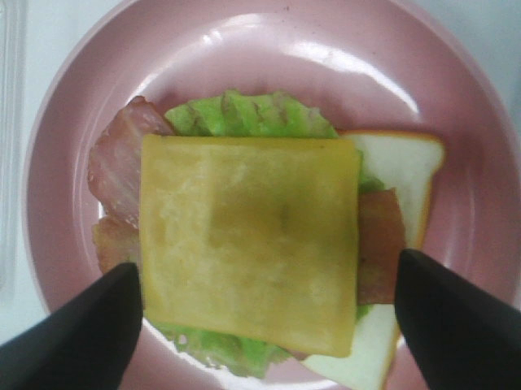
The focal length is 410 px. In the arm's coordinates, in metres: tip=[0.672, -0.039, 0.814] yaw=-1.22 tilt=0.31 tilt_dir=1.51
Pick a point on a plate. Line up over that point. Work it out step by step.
Plate: at (375, 62)
Where the gripper would land: (280, 251)
Gap right in the image ~ 0.027 m
Gap up in the image ~ 0.066 m
Image right, in the arm's axes = (cos(yaw), sin(yaw)) = (cos(-1.22), sin(-1.22)) = (0.344, -0.939)
Image up, in the arm's axes = (-sin(yaw), cos(yaw)) = (0.939, 0.344)
Move = gap right * image right + gap up * image up = 0.027 * (0.344, -0.939) + 0.066 * (0.939, 0.344) = (0.071, -0.003) m
New position = tip + move = (0.672, -0.039) + (0.071, -0.003) = (0.743, -0.042) m
Distance to move = sqrt(0.071**2 + (-0.003)**2) = 0.071 m
Lined up already (within 0.02 m)? 0.071 >= 0.02, so no
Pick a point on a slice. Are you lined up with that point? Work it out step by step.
Slice: at (250, 227)
Where the gripper would land: (280, 251)
Gap right in the image ~ -0.011 m
Gap up in the image ~ 0.007 m
Image right, in the arm's axes = (cos(yaw), sin(yaw)) = (cos(-1.22), sin(-1.22)) = (0.344, -0.939)
Image up, in the arm's axes = (-sin(yaw), cos(yaw)) = (0.939, 0.344)
Move = gap right * image right + gap up * image up = -0.011 * (0.344, -0.939) + 0.007 * (0.939, 0.344) = (0.003, 0.013) m
New position = tip + move = (0.672, -0.039) + (0.003, 0.013) = (0.675, -0.026) m
Distance to move = sqrt(0.003**2 + 0.013**2) = 0.013 m
Lined up (within 0.02 m)? 0.013 < 0.02, so yes
